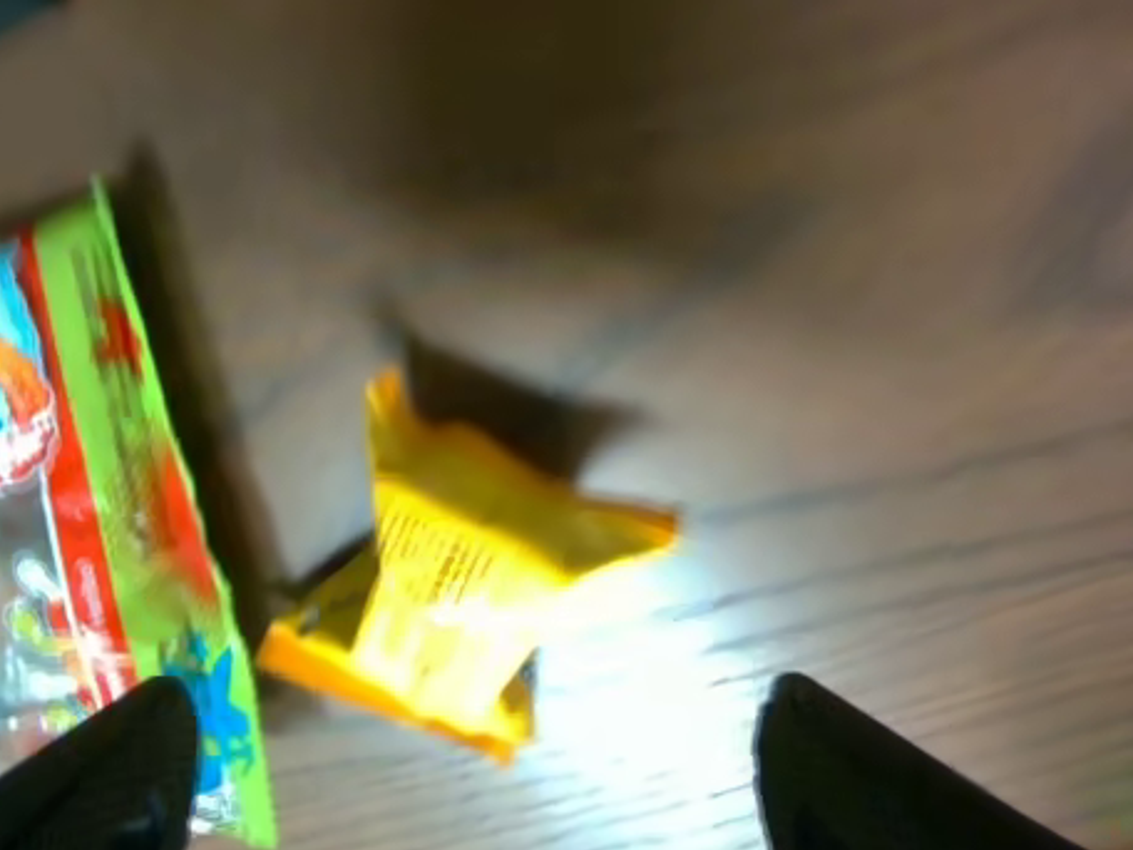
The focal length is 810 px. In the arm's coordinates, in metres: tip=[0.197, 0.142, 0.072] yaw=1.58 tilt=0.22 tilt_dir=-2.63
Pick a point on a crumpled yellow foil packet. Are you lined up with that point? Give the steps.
Crumpled yellow foil packet: pixel (463, 597)
Where the gripper would land: (499, 573)
Error right in the picture ≈ -0.007 m
Error up in the picture ≈ -0.006 m
Picture right, in the arm's axes = (cos(yaw), sin(yaw)) = (cos(1.58), sin(1.58)) = (-0.009, 1.000)
Picture up, in the arm's axes = (-sin(yaw), cos(yaw)) = (-1.000, -0.009)
Move = error right × picture right + error up × picture up = -0.007 × (-0.009, 1.000) + (-0.006) × (-1.000, -0.009) = (0.006, -0.007) m
New position = tip + move = (0.197, 0.142) + (0.006, -0.007) = (0.203, 0.135) m
Distance to move = √(0.006² + (-0.007)²) = 0.009 m
Lined up (within 0.02 m)? 0.009 < 0.02, so yes
